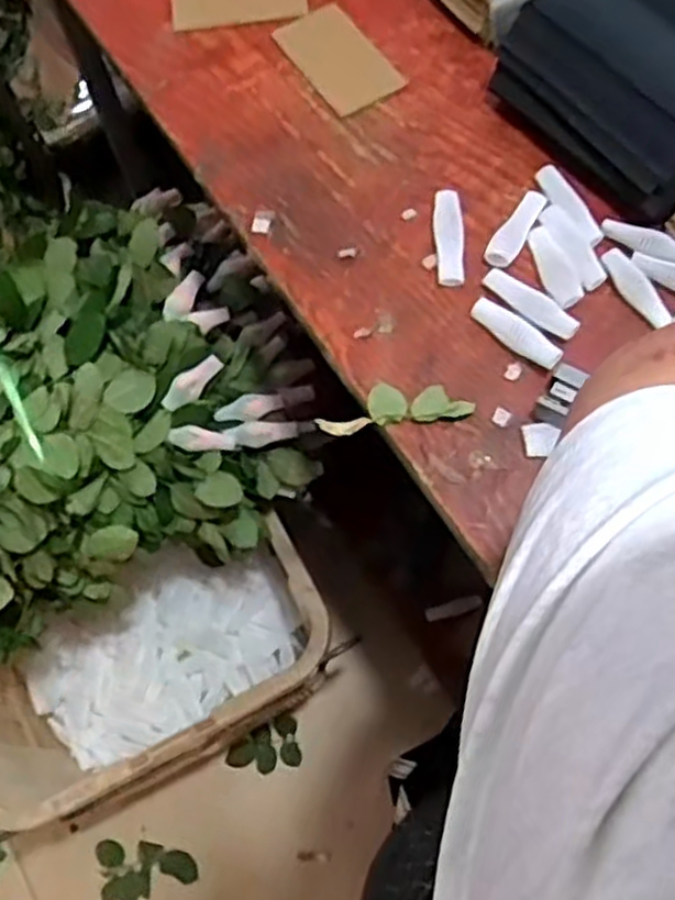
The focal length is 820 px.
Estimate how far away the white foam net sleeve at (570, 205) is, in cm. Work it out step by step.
Edges: (539, 169), (601, 241)
Physical size ≈ 8.7 cm
Apparent size = sqrt((601 - 539)^2 + (241 - 169)^2) = 95 px
Distance from the camera = focal length * physical size / apparent size = 820 * 8.7 / 95 = 75.1 cm
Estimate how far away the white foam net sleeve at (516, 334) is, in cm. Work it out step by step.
Edges: (473, 305), (558, 362)
Physical size ≈ 8.7 cm
Apparent size = sqrt((558 - 473)^2 + (362 - 305)^2) = 102 px
Distance from the camera = focal length * physical size / apparent size = 820 * 8.7 / 102 = 69.9 cm
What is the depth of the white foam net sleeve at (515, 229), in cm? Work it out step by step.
Edges: (537, 192), (492, 267)
Physical size ≈ 7.9 cm
Apparent size = sqrt((537 - 492)^2 + (267 - 192)^2) = 87 px
Distance from the camera = focal length * physical size / apparent size = 820 * 7.9 / 87 = 74.5 cm
